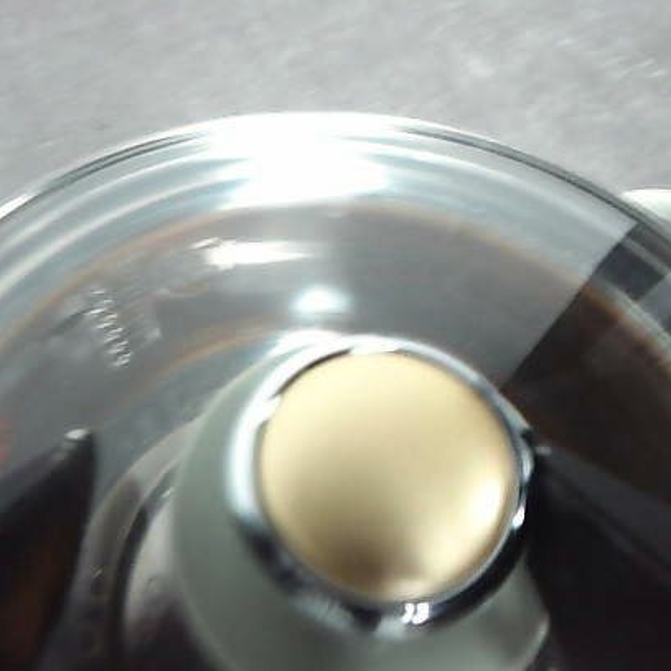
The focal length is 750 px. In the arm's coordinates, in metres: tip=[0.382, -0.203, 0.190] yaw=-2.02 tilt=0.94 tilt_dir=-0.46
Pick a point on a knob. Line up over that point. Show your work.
Knob: pixel (388, 477)
Going straight down, the gripper lands at: (300, 454)
Error right in the image ≈ 0.013 m
Error up in the image ≈ -0.011 m
Image right, in the arm's axes = (cos(yaw), sin(yaw)) = (cos(-2.02), sin(-2.02)) = (-0.434, -0.901)
Image up, in the arm's axes = (-sin(yaw), cos(yaw)) = (0.901, -0.434)
Move = error right × image right + error up × image up = 0.013 × (-0.434, -0.901) + (-0.011) × (0.901, -0.434) = (-0.016, -0.007) m
Target = tip + move = (0.382, -0.203) + (-0.016, -0.007) = (0.366, -0.210) m
Length of the move = √((-0.016)² + (-0.007)²) = 0.017 m
Lined up before moving (within 0.02 m)? 0.017 < 0.02, so yes
